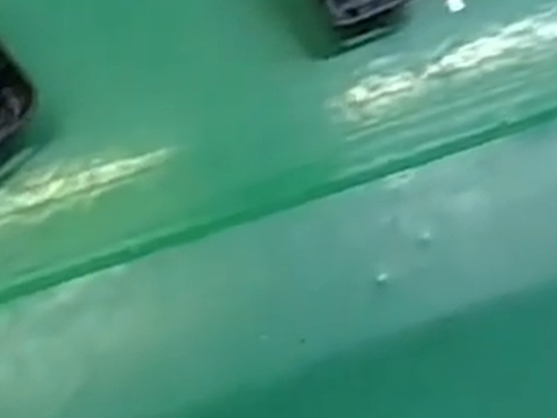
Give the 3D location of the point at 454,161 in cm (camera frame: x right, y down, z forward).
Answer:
(5.9, -1.6, 36.2)

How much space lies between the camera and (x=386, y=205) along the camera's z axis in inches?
14.12

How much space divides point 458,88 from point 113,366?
0.484 feet

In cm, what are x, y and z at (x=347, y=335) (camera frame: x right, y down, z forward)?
(2.2, 4.0, 34.5)

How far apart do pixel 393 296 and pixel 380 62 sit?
0.269ft

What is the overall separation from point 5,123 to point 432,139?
0.460 ft

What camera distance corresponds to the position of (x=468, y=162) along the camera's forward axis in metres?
0.36

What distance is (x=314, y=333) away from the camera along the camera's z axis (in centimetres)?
34.4

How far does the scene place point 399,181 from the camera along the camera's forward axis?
1.186 ft

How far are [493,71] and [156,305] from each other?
0.458 feet

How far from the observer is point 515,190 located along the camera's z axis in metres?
0.36

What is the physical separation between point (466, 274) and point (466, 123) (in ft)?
0.18

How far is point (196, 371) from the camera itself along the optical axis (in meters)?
0.34

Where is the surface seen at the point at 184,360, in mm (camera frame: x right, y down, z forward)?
(-29, 47, 342)

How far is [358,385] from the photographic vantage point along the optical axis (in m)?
0.35

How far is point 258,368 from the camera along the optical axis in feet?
1.13

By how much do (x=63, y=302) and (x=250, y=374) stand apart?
0.203 feet

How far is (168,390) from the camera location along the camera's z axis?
342 mm
